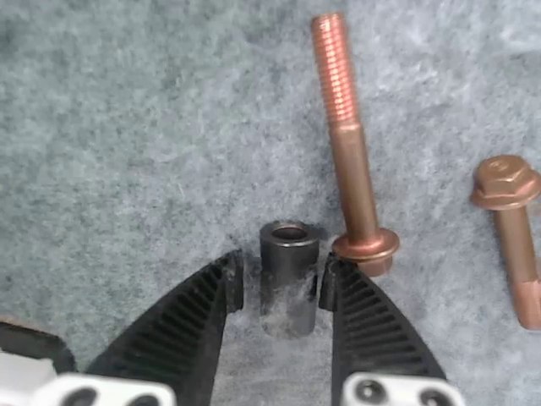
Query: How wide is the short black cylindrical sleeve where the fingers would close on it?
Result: 1.7 centimeters
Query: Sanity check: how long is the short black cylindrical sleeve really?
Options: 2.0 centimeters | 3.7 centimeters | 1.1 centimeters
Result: 3.7 centimeters
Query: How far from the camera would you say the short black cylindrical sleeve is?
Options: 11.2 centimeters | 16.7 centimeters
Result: 11.2 centimeters
